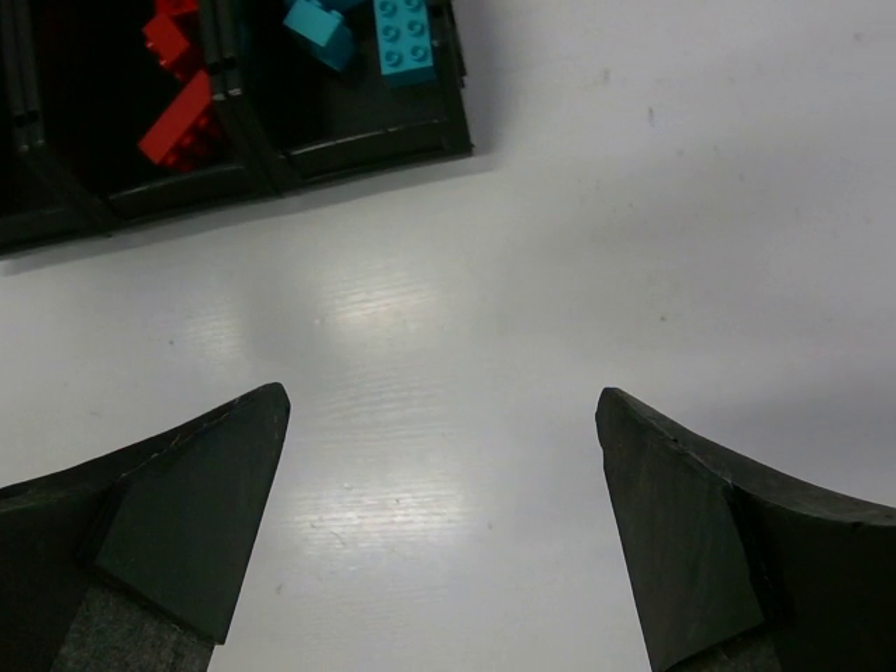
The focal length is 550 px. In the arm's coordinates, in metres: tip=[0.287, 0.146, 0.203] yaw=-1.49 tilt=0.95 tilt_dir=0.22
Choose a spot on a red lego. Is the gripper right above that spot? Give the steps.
Red lego: at (182, 140)
Going straight down, the gripper lands at: (515, 382)
Offset right in the image ≈ -0.201 m
Offset up in the image ≈ 0.151 m
Image right, in the arm's axes = (cos(yaw), sin(yaw)) = (cos(-1.49), sin(-1.49)) = (0.081, -0.997)
Image up, in the arm's axes = (-sin(yaw), cos(yaw)) = (0.997, 0.081)
Move = offset right × image right + offset up × image up = -0.201 × (0.081, -0.997) + 0.151 × (0.997, 0.081) = (0.134, 0.213) m
Goal = tip + move = (0.287, 0.146) + (0.134, 0.213) = (0.421, 0.359) m
Distance to move = √(0.134² + 0.213²) = 0.252 m
Lined up (within 0.02 m)? 0.252 ≥ 0.02, so no
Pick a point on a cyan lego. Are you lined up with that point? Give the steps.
Cyan lego: at (396, 31)
Going straight down, the gripper lands at: (515, 382)
Offset right in the image ≈ -0.066 m
Offset up in the image ≈ 0.213 m
Image right, in the arm's axes = (cos(yaw), sin(yaw)) = (cos(-1.49), sin(-1.49)) = (0.081, -0.997)
Image up, in the arm's axes = (-sin(yaw), cos(yaw)) = (0.997, 0.081)
Move = offset right × image right + offset up × image up = -0.066 × (0.081, -0.997) + 0.213 × (0.997, 0.081) = (0.207, 0.083) m
Goal = tip + move = (0.287, 0.146) + (0.207, 0.083) = (0.494, 0.229) m
Distance to move = √(0.207² + 0.083²) = 0.223 m
Lined up (within 0.02 m)? 0.223 ≥ 0.02, so no
